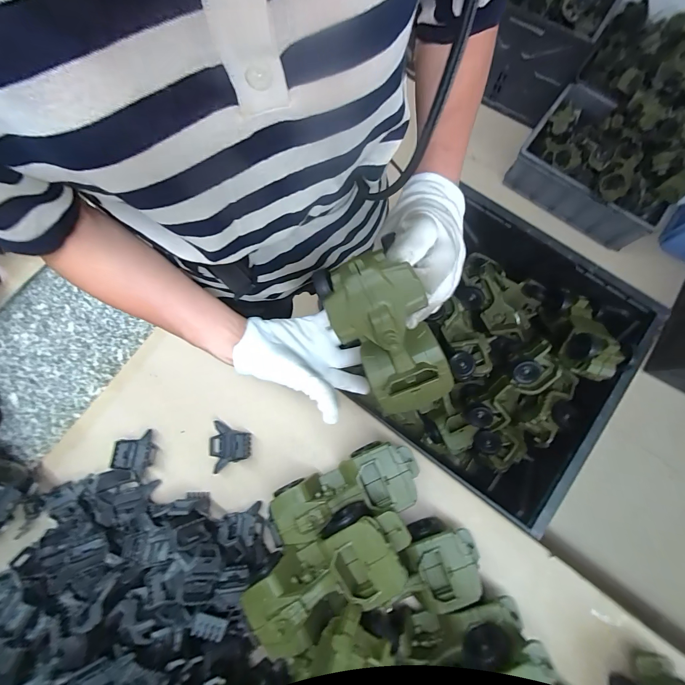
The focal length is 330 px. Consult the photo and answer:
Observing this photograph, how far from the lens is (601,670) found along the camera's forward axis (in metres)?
0.415

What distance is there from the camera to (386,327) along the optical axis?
0.265m

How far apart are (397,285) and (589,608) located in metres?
0.504

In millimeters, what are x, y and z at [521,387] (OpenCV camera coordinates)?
(307, 77, 571)

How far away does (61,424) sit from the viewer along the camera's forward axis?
48.7 centimetres

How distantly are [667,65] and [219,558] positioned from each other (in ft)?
5.640

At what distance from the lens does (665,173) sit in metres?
1.005

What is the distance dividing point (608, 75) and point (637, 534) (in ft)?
5.956

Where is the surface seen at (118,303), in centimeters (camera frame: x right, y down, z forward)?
(-21.5, -3.8, 32.1)

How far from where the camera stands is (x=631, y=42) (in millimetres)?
1111

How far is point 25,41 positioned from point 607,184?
4.477ft

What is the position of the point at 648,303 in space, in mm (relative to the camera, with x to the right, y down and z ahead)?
(491, -62, 535)

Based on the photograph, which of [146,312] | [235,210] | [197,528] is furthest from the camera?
[197,528]

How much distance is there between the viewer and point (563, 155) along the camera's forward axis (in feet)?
3.610

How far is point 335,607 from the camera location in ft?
1.239

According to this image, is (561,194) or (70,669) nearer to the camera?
(70,669)

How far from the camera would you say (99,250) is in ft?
1.009

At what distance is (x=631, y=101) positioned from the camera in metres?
1.053

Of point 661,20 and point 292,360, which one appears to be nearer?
point 292,360

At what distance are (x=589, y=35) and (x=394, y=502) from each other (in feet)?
4.987

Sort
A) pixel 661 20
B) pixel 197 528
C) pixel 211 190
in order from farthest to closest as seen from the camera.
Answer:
pixel 661 20 → pixel 197 528 → pixel 211 190

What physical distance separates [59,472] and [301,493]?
1.165ft

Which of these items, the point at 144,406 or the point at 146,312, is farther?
the point at 144,406
